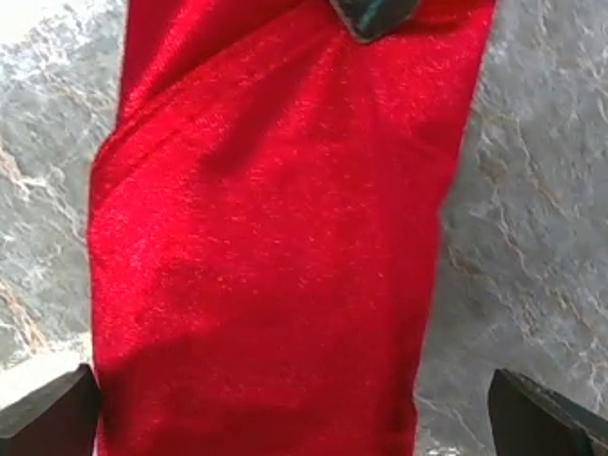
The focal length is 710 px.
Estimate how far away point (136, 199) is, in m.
0.146
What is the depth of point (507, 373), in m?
0.144
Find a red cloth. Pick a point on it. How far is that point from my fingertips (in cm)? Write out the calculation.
Where the fingertips would meet: pixel (291, 388), depth ≈ 14.9 cm
Red cloth: pixel (274, 169), depth ≈ 14.6 cm
Forward = object depth - fingertip depth = 14.6 - 14.9 = -0.3 cm
Right of the fingertips ≈ -0.4 cm
Down from the fingertips ≈ -4.6 cm
Total distance = √(forward² + right² + down²) = √((-0.3)² + (-0.4)² + (-4.6)²) = 4.6 cm
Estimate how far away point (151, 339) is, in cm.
15.0
